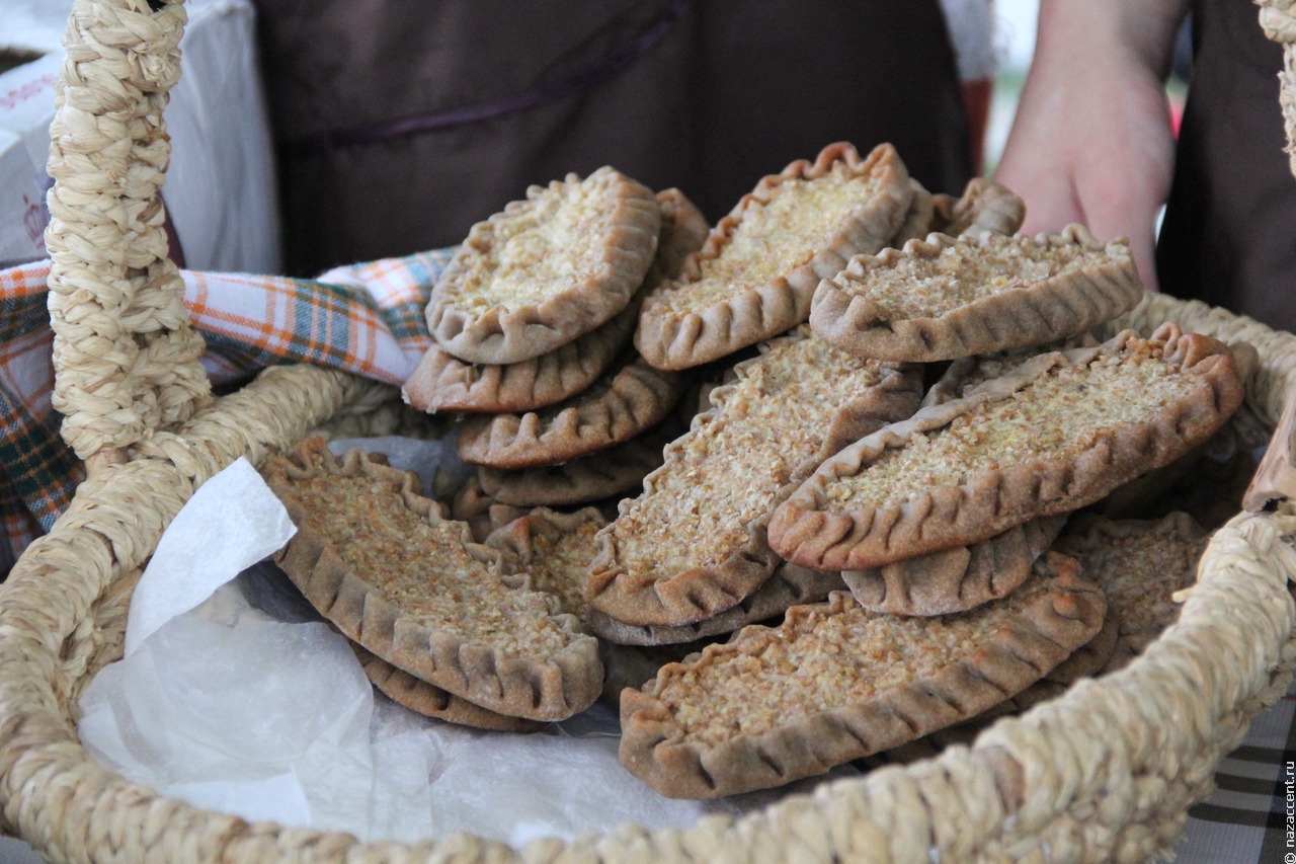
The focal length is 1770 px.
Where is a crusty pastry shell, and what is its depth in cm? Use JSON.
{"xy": [862, 719], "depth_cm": 52.2}
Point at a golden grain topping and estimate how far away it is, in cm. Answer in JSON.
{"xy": [823, 665], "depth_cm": 54.3}
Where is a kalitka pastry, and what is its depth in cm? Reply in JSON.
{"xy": [845, 684], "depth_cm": 53.7}
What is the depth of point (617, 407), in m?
0.652
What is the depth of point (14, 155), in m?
0.702
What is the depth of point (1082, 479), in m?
0.548
